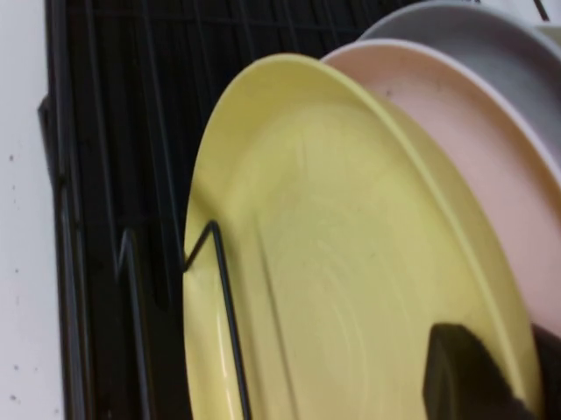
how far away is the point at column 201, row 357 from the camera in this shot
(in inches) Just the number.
9.3

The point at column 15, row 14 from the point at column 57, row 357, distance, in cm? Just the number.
18.2

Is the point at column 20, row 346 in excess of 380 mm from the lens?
Nope

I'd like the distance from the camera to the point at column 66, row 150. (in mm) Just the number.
262

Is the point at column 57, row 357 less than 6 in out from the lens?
Nope

